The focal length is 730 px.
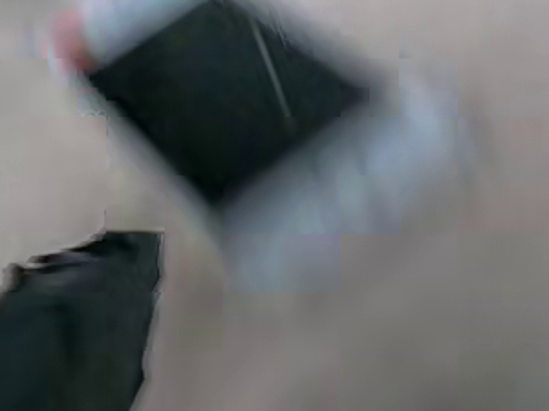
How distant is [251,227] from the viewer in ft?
0.45

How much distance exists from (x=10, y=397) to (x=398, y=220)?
0.270ft

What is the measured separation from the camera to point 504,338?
0.11 m

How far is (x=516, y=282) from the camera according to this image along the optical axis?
11.5cm

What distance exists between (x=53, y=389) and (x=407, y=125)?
0.10m

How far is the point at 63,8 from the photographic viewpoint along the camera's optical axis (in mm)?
215

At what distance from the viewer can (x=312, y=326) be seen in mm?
120

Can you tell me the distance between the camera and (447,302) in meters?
0.12

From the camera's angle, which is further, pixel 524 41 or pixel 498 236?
pixel 524 41

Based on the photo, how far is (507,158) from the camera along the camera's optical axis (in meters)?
0.13

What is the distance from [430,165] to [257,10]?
74mm

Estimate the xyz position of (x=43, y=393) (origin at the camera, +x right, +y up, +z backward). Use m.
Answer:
(-0.020, -0.016, -0.065)

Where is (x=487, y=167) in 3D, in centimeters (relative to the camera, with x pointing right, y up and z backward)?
(4.0, 0.7, -13.2)

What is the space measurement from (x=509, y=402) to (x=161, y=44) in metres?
0.13

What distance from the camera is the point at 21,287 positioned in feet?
0.26

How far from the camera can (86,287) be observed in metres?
0.08

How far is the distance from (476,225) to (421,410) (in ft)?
0.12

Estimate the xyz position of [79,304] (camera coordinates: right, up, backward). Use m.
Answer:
(-0.020, -0.010, -0.076)
